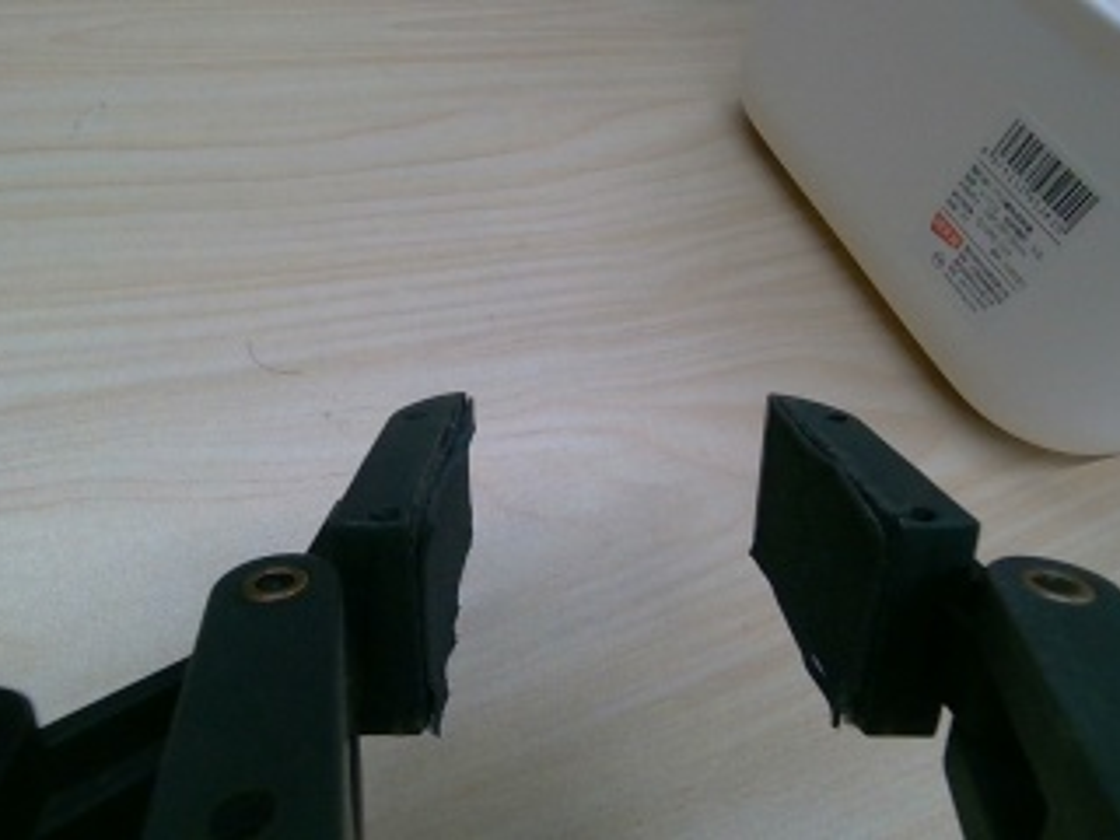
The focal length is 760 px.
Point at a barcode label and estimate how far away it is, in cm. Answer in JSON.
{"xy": [1023, 155], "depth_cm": 15.0}
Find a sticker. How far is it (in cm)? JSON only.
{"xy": [1020, 201], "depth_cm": 15.3}
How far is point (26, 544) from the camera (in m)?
0.135
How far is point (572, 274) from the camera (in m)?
0.196
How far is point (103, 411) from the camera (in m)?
0.152
